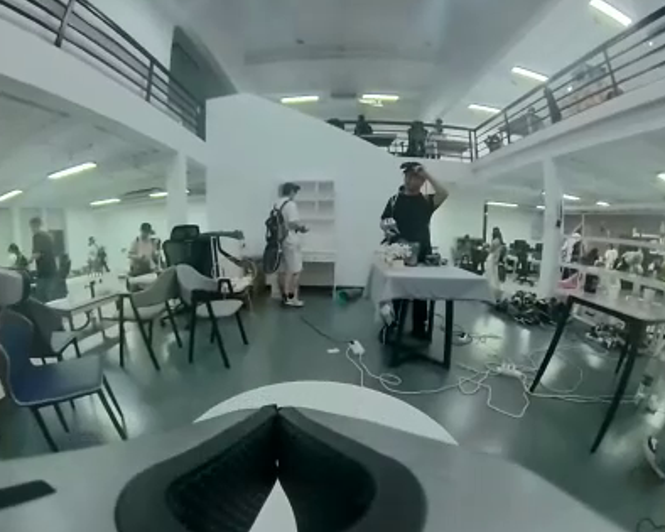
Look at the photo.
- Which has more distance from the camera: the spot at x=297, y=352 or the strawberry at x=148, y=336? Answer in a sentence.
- I'd need a view that shows the strawberry, and this one doesn't.
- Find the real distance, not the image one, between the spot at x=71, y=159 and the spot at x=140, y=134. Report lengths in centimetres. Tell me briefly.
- roughly 200 centimeters
